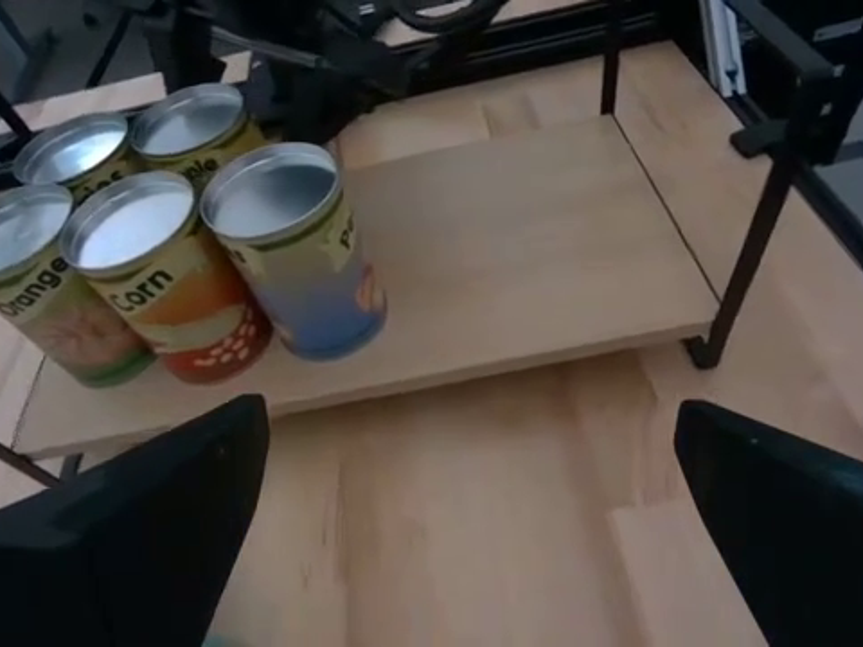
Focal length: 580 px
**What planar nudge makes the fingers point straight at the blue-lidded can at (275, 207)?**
8.4 centimeters to the left and 1.6 centimeters up.

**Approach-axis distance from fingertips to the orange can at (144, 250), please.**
About 16.0 centimeters.

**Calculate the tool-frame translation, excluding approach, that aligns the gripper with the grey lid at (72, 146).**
22.0 centimeters to the left and 4.1 centimeters up.

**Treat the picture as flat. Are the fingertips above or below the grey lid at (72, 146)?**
Below.

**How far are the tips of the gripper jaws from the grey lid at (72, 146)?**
About 33.7 centimeters.

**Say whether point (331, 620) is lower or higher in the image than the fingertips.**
Lower.

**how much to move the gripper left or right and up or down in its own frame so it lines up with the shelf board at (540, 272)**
5.1 centimeters to the right and 3.0 centimeters down.

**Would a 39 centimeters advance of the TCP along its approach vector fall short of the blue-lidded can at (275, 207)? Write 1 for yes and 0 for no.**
0

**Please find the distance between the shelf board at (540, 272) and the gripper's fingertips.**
About 24.3 centimeters.

